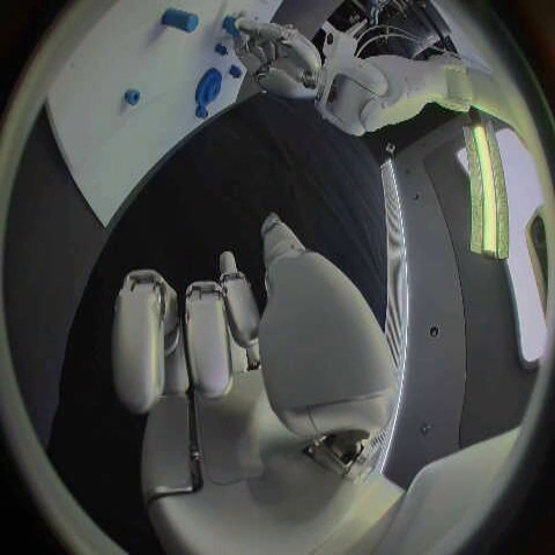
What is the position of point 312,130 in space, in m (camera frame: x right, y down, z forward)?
(0.327, -0.977, 1.054)

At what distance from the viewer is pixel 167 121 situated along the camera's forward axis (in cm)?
16.0

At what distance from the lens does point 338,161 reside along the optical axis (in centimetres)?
117.0

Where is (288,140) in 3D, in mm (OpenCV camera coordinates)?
(97, -705, 859)

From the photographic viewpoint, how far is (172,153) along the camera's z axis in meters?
0.232

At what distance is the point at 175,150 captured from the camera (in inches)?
9.23

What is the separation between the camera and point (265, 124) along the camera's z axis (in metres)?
0.780

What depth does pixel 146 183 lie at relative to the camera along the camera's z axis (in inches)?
8.15

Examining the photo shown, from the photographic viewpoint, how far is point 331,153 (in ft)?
3.714

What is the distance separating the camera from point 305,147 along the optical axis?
3.100 ft

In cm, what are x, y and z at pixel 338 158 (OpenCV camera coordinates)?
(58.1, -84.7, 117.7)

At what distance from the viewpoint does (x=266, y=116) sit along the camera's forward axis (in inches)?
31.51
